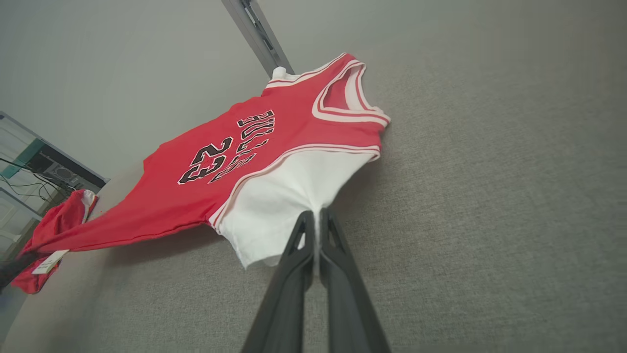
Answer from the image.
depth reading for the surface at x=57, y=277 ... 0.400 m
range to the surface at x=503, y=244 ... 0.147 m
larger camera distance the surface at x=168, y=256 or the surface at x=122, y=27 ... The surface at x=122, y=27
